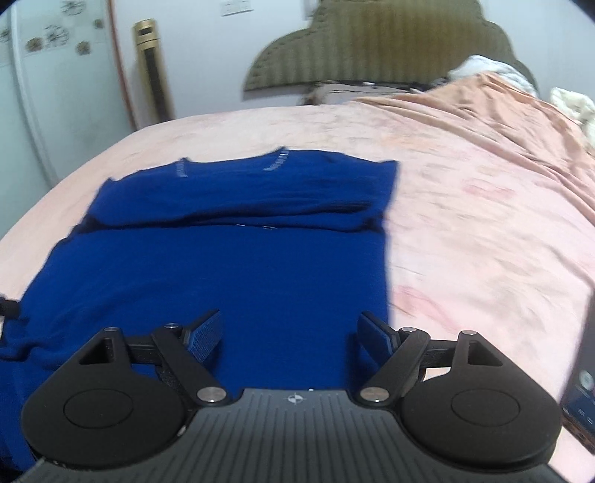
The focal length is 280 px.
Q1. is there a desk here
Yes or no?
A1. no

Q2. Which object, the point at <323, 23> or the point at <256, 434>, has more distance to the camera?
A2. the point at <323, 23>

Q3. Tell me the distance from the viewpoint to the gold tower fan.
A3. 1.048 metres

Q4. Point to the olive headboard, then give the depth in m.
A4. <391, 48>, 1.186 metres

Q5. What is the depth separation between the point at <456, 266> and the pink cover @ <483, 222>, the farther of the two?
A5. 0.041 metres

